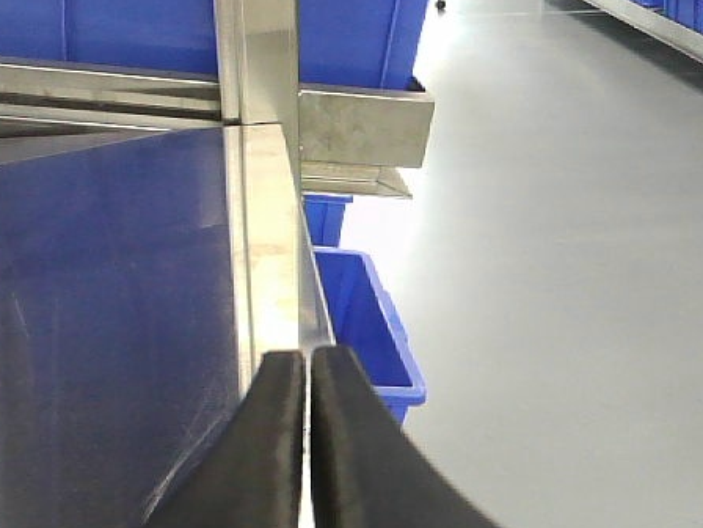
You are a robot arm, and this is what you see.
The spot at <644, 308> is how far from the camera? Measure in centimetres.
approx. 182 cm

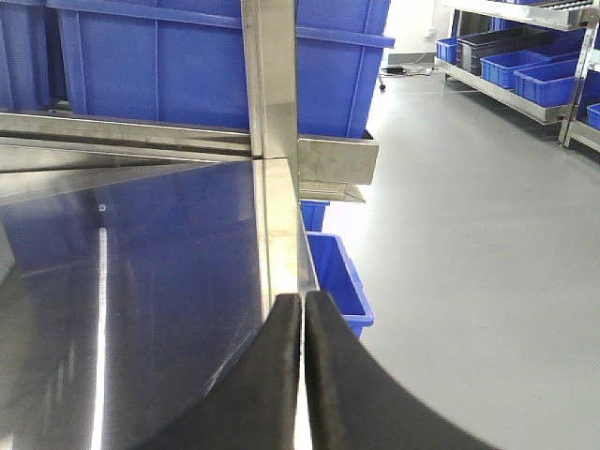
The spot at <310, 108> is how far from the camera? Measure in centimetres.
approx. 73 cm

